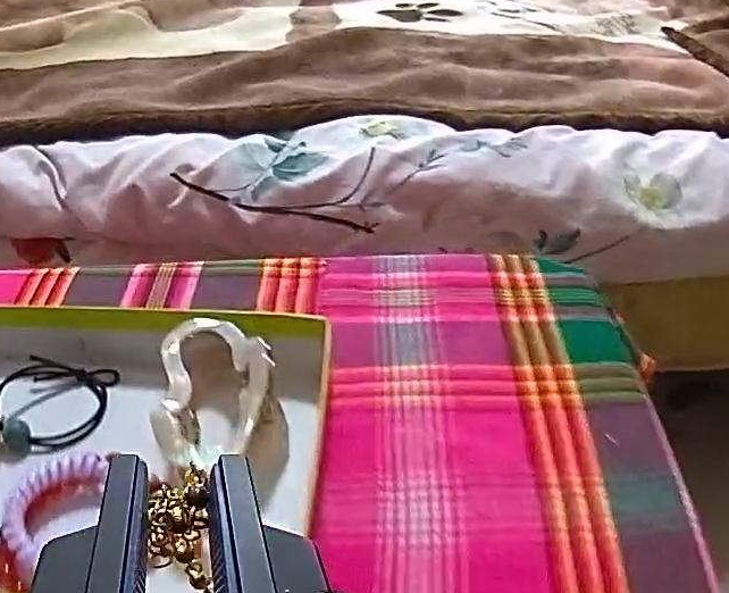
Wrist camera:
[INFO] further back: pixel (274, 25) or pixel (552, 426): Pixel (274, 25).
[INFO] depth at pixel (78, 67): 84.1 cm.
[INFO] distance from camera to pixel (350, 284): 38.2 cm.
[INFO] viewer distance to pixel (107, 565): 8.5 cm.
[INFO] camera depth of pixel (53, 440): 27.4 cm.
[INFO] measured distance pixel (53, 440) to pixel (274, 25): 85.0 cm.
